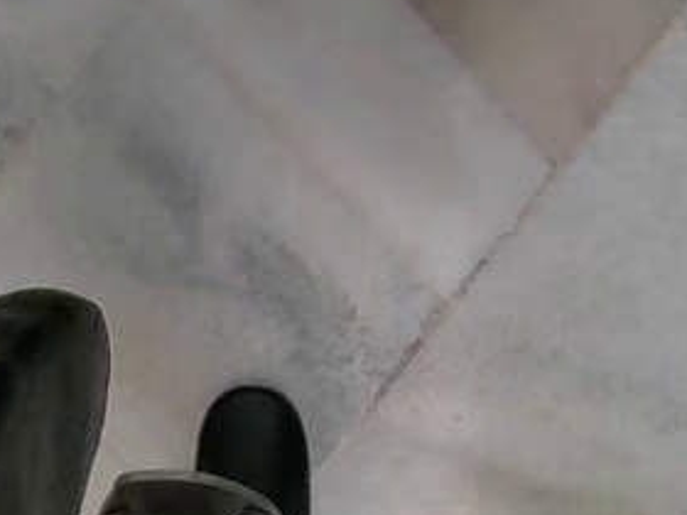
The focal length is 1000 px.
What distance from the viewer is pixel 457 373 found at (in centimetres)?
64.9

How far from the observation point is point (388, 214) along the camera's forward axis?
649 mm

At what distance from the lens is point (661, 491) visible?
2.146ft

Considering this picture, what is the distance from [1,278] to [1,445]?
604mm

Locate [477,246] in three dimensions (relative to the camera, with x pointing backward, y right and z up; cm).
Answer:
(-65.2, 8.7, 0.9)

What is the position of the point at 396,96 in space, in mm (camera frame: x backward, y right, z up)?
(-652, 34, 108)

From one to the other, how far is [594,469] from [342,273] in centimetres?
20.8

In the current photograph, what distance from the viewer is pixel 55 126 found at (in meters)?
0.641

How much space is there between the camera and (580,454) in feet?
2.138

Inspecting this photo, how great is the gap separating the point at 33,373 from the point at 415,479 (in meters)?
0.588

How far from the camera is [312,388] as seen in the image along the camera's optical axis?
64.3 centimetres

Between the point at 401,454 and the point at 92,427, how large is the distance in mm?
561

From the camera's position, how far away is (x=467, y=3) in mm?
656

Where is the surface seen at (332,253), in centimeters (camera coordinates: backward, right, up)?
(-64.6, -0.8, 0.4)

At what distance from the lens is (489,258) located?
2.138 ft

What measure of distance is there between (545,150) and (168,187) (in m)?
0.252

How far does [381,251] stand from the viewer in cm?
64.8

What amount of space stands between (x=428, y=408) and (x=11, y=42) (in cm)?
37.0
